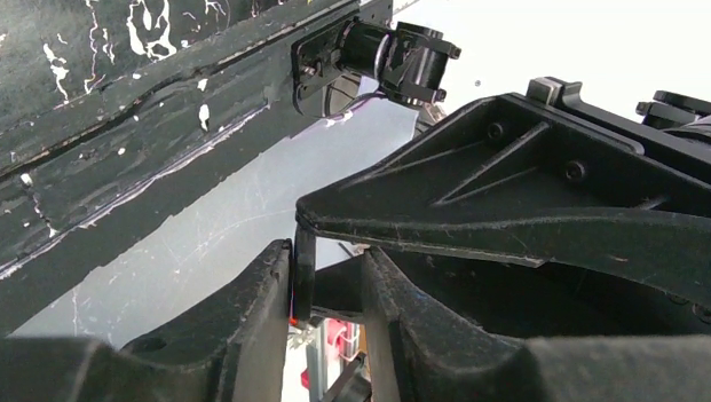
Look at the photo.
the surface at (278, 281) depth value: 11.3 cm
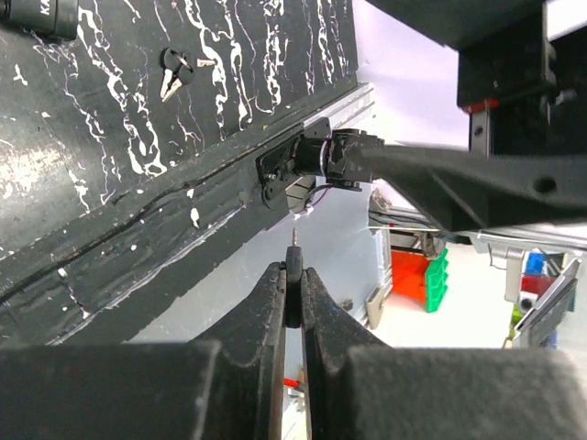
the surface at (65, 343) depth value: 39.0 cm
